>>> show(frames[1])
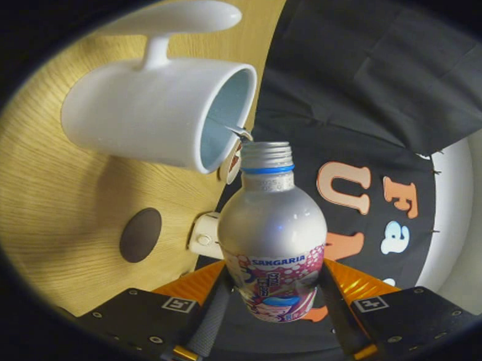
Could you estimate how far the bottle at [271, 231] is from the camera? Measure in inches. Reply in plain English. 3.7 inches or so.
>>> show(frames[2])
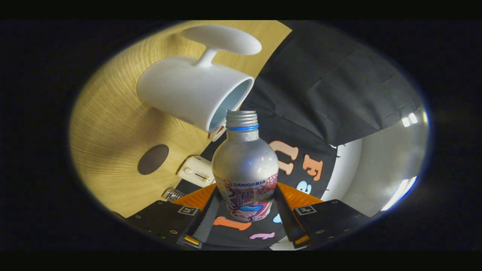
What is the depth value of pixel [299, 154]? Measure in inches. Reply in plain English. The camera is 37.7 inches from pixel [299, 154].
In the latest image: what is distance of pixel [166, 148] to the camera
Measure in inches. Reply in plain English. Somewhere near 8.4 inches.
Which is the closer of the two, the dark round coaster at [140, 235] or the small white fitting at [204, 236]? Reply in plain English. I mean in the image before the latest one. That would be the dark round coaster.
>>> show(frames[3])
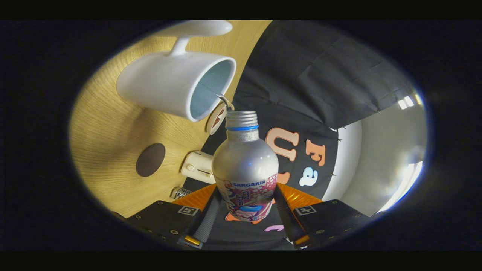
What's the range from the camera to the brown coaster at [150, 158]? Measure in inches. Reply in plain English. It's roughly 6.9 inches from the lens.
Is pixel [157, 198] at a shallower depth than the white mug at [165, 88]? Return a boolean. False
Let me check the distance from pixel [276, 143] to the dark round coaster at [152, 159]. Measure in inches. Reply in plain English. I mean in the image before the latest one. Looks like 34.6 inches.
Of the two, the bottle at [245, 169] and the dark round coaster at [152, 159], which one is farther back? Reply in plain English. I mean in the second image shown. The dark round coaster sits farther back.
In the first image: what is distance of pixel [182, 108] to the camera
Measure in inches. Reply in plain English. The depth is 3.0 inches.
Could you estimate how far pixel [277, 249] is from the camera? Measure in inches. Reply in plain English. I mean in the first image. That's 3.6 inches.
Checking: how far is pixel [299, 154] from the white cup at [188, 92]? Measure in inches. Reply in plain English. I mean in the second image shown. Roughly 40.4 inches.
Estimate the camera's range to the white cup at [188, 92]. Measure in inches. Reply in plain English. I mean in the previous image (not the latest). Looks like 2.9 inches.
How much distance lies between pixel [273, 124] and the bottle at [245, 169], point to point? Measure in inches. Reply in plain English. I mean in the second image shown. Roughly 36.9 inches in a straight line.
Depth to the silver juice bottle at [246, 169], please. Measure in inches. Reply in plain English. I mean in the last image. 3.7 inches from the camera.
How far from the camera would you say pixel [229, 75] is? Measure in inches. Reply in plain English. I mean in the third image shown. Depth: 4.4 inches.
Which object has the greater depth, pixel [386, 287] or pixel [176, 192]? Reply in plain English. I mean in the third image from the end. Pixel [176, 192] is more distant.
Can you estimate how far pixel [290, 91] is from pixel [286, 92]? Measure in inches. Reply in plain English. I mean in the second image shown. Around 0.9 inches, point to point.
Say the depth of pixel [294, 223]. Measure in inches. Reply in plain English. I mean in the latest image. Its depth is about 2.5 inches.
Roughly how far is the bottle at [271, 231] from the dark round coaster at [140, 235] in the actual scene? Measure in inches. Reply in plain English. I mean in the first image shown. About 7.4 inches apart.
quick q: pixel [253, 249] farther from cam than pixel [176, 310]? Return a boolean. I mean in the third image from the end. True
